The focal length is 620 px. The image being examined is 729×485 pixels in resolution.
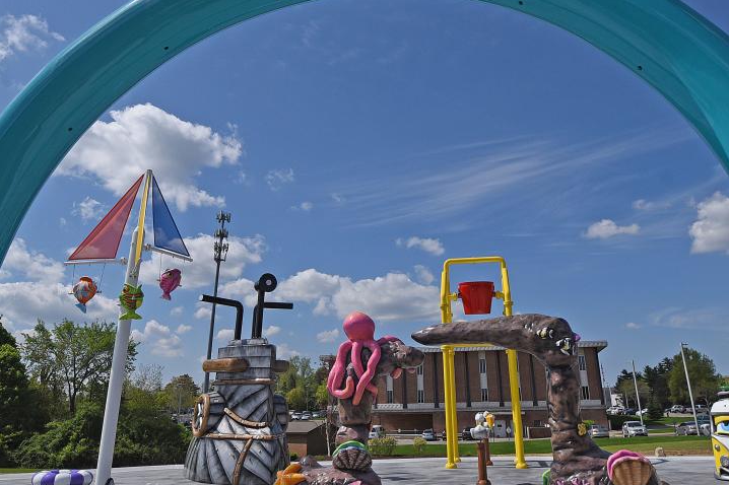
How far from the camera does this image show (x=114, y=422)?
963 centimetres

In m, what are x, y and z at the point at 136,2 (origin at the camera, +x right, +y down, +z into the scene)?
(-1.05, -1.11, 2.82)

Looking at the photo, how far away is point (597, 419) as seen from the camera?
4264 centimetres

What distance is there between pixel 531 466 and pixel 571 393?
326 inches

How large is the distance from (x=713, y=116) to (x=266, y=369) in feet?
40.5

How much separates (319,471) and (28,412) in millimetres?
20275

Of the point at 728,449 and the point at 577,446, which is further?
the point at 728,449

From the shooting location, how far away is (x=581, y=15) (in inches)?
99.3

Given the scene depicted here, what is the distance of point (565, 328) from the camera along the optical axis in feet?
26.0

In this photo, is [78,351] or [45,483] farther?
[78,351]

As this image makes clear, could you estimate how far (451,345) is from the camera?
9136 millimetres

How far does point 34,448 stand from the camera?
2156cm

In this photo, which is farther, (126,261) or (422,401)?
(422,401)

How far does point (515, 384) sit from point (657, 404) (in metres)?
74.7

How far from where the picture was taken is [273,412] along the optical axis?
13.7 metres

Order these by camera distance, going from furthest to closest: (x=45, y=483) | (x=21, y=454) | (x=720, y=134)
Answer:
1. (x=21, y=454)
2. (x=45, y=483)
3. (x=720, y=134)

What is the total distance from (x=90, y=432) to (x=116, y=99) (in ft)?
69.3

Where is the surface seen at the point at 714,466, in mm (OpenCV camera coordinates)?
(7858, 4975, 14092)

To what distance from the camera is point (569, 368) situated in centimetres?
783

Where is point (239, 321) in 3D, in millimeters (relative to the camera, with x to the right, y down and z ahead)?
(-3164, 1948, 16099)

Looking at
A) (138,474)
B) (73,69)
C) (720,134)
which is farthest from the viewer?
(138,474)

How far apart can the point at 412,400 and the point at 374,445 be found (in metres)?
24.8

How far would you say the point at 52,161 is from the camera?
9.26ft
